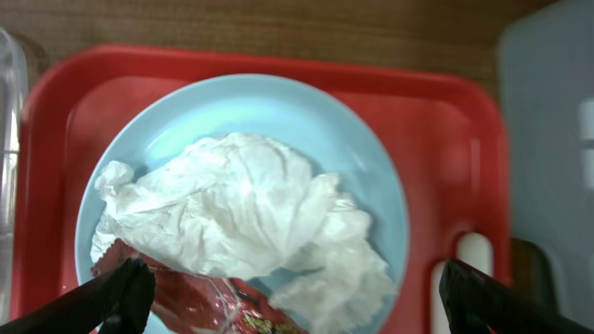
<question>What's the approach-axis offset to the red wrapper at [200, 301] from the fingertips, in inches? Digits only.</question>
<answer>1.7</answer>
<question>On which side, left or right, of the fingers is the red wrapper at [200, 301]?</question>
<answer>left</answer>
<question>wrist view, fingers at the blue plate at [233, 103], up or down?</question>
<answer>up</answer>
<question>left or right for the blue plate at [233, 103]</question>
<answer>left</answer>
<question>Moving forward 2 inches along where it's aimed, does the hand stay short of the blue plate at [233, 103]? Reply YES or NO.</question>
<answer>YES</answer>
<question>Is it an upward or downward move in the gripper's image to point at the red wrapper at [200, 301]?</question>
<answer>down</answer>
